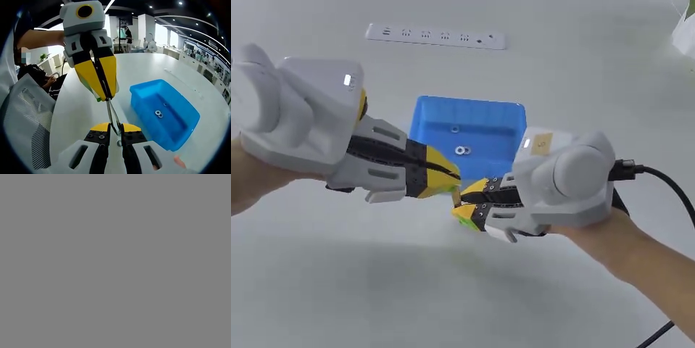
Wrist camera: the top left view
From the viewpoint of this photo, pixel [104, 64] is 84 mm away.
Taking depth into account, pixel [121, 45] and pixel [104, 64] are 2221 mm apart.
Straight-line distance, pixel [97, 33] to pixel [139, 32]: 4479 mm.
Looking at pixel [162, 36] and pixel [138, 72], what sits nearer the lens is pixel [138, 72].
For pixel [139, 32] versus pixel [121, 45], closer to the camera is pixel [121, 45].
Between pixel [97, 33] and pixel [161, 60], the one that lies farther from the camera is pixel [161, 60].
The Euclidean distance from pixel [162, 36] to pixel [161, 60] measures 4757 mm.
